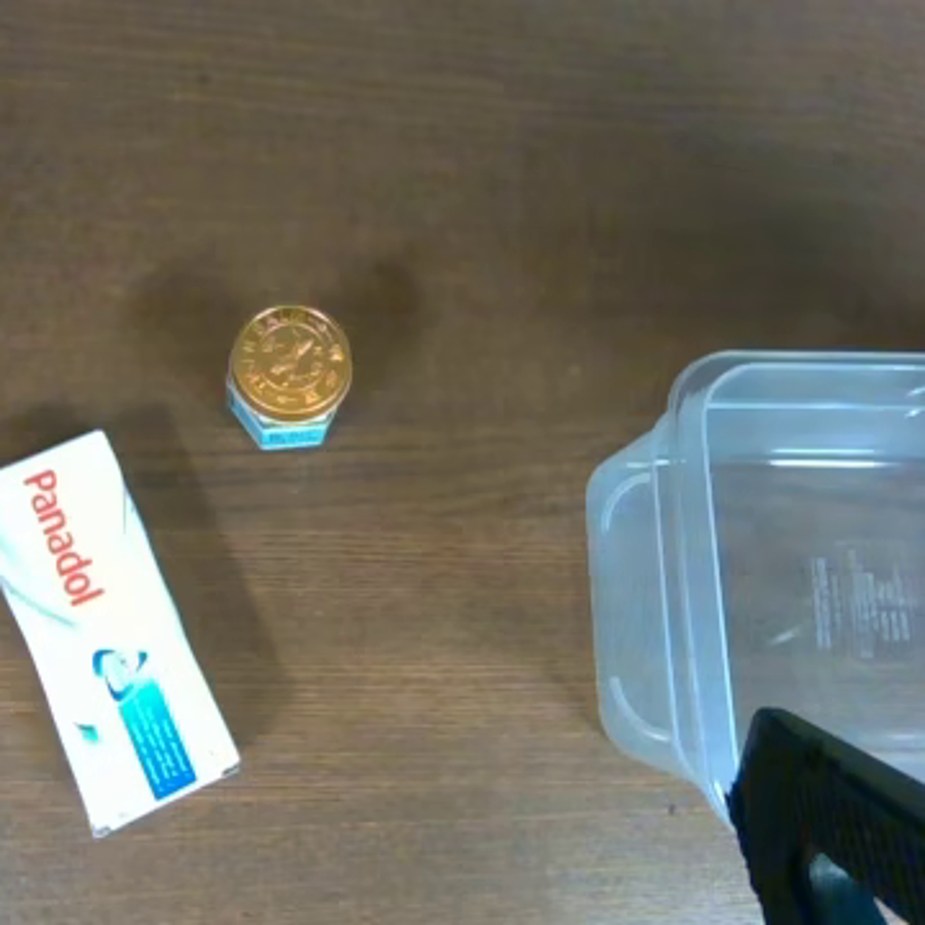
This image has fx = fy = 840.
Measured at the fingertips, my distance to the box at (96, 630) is 18.7 centimetres.
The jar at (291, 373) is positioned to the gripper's left.
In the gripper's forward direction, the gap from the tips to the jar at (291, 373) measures 18.6 centimetres.
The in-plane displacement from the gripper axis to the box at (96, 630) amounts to 7.8 centimetres left and 9.2 centimetres down.
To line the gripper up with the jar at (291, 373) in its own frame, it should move 1.7 centimetres left and 2.1 centimetres down.
